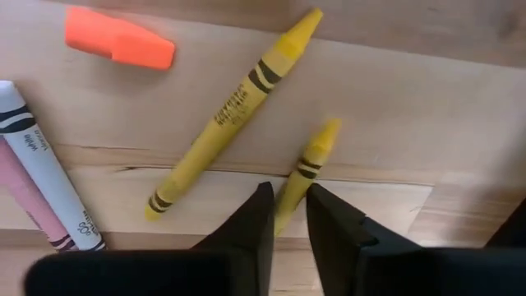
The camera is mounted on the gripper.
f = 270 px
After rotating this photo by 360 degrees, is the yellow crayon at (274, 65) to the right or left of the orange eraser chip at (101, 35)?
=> right
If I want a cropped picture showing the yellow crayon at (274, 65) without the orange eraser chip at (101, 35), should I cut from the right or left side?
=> left
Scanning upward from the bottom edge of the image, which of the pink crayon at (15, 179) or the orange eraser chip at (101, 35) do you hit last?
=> the orange eraser chip
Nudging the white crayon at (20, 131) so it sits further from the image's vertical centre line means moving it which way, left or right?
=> left
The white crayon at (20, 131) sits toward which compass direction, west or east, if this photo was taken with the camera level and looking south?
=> east
